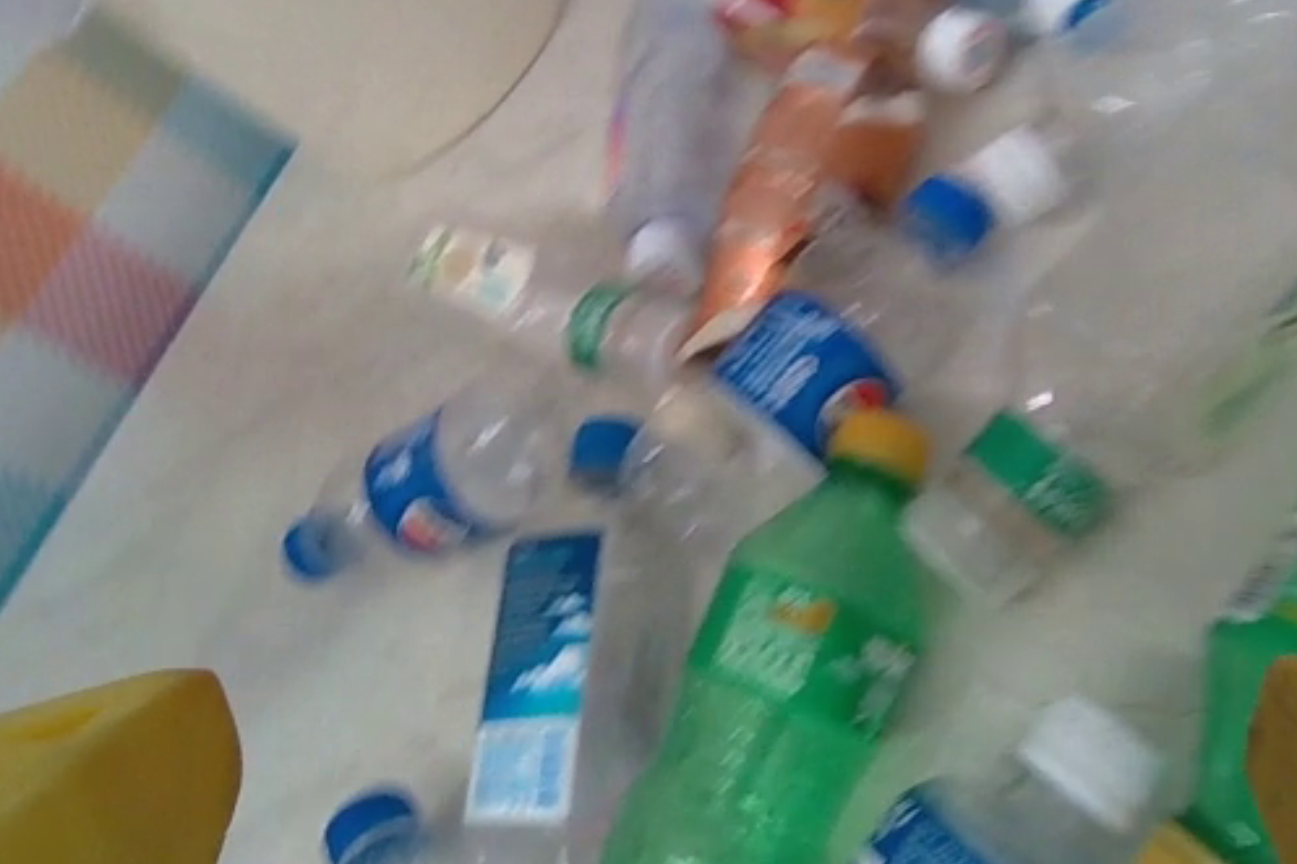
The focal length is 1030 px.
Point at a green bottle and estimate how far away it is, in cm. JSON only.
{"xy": [807, 643], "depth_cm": 27.6}
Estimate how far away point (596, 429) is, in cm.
38.9
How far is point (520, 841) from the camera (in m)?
0.300
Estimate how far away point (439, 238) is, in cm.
47.4
